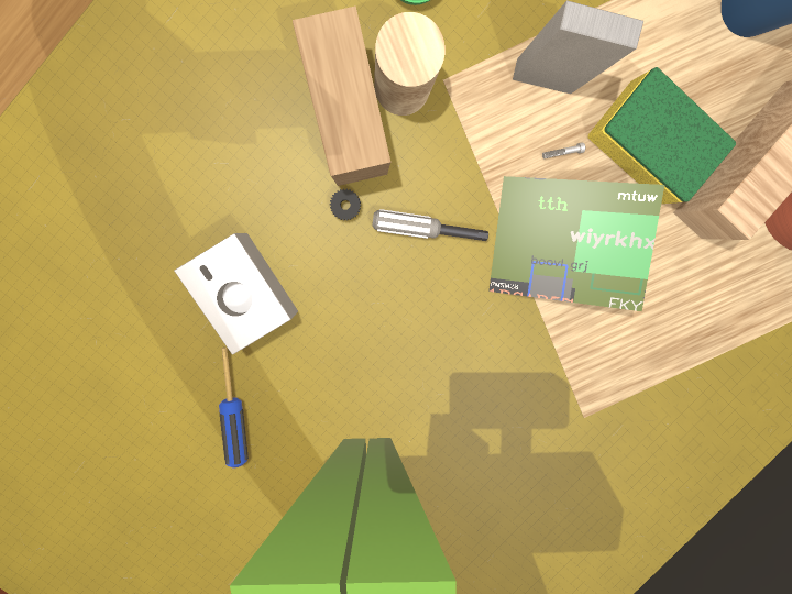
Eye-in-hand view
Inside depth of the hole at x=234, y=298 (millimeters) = 15 mm
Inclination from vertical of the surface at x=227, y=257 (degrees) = 90 deg
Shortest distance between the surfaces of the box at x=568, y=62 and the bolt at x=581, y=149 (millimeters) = 44 mm
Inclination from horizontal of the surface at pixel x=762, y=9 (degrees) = 82 deg
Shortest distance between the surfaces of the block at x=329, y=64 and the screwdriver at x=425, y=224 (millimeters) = 29 mm
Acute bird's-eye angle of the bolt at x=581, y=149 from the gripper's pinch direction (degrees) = 10 deg
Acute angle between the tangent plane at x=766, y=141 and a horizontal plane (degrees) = 90 deg
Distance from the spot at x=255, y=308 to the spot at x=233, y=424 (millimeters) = 117 mm
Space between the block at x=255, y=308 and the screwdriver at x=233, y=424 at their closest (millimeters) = 12 mm
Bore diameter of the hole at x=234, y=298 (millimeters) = 30 mm
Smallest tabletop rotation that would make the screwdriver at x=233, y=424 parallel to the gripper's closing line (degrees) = 89 deg
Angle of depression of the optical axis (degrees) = 81 deg
